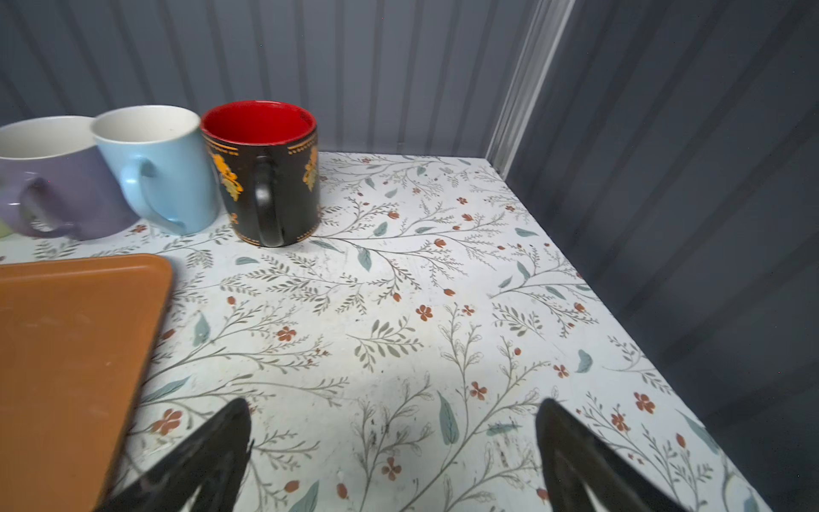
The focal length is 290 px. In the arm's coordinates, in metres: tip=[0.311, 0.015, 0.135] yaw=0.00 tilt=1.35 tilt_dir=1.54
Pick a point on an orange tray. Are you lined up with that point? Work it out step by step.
Orange tray: pixel (81, 310)
Where the gripper would land if lowered straight down: (365, 507)
Offset right in the picture ≈ -0.241 m
Offset up in the picture ≈ 0.112 m
Picture right, in the arm's axes = (cos(yaw), sin(yaw)) = (cos(0.00), sin(0.00)) = (1.000, 0.000)
Picture up, in the arm's axes = (-sin(yaw), cos(yaw)) = (0.000, 1.000)
Move = offset right × picture right + offset up × picture up = -0.241 × (1.000, 0.000) + 0.112 × (0.000, 1.000) = (-0.241, 0.112) m
Goal = tip + move = (0.311, 0.015) + (-0.241, 0.112) = (0.070, 0.127) m
Distance to move = √((-0.241)² + 0.112²) = 0.266 m
Lined up (within 0.02 m)? 0.266 ≥ 0.02, so no
